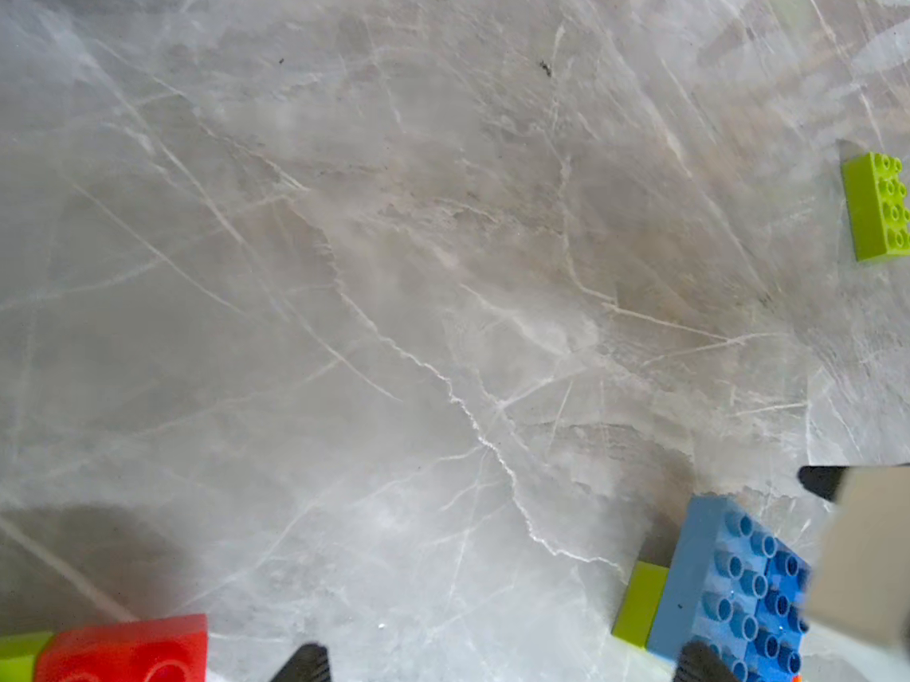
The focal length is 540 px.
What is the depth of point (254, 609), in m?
0.164
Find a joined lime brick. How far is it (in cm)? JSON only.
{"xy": [874, 190], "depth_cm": 34.9}
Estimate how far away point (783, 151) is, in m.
0.334
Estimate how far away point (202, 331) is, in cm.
16.6
